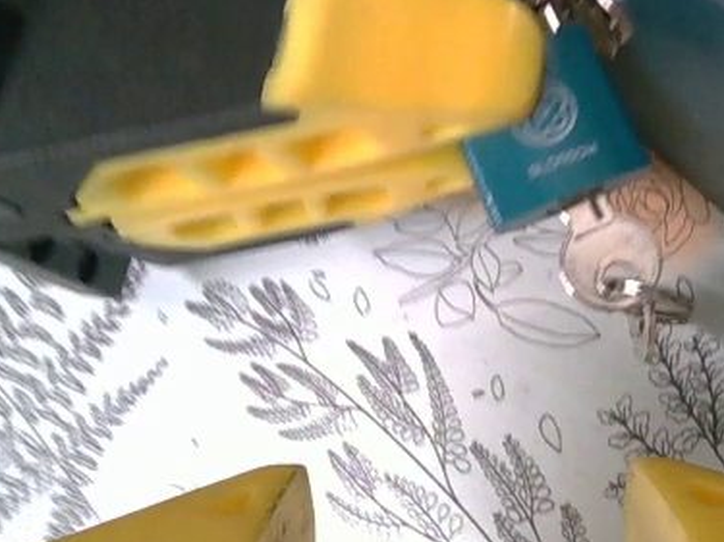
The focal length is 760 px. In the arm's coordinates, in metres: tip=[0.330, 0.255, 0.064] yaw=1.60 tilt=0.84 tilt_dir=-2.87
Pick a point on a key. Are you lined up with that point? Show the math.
Key: at (605, 253)
Spot straight below the gripper: (539, 496)
Error right in the image ≈ 0.019 m
Error up in the image ≈ 0.031 m
Image right, in the arm's axes = (cos(yaw), sin(yaw)) = (cos(1.60), sin(1.60)) = (-0.029, 1.000)
Image up, in the arm's axes = (-sin(yaw), cos(yaw)) = (-1.000, -0.029)
Move = error right × image right + error up × image up = 0.019 × (-0.029, 1.000) + 0.031 × (-1.000, -0.029) = (-0.032, 0.018) m
Goal = tip + move = (0.330, 0.255) + (-0.032, 0.018) = (0.298, 0.273) m
Distance to move = √((-0.032)² + 0.018²) = 0.037 m
Lined up (within 0.02 m)? 0.037 ≥ 0.02, so no
